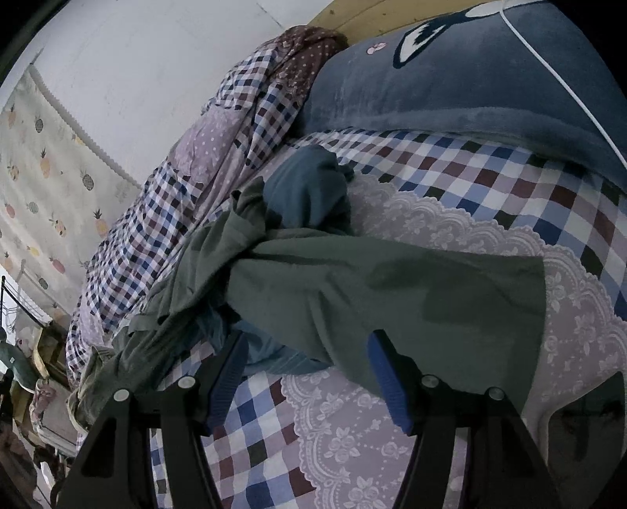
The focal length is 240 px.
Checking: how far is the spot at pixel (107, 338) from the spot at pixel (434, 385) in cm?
101.1

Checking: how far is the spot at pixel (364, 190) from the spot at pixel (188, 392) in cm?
32.7

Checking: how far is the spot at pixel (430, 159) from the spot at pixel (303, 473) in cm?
36.4

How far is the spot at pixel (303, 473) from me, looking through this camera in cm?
12.7

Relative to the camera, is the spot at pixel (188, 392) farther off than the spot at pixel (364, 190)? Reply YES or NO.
NO

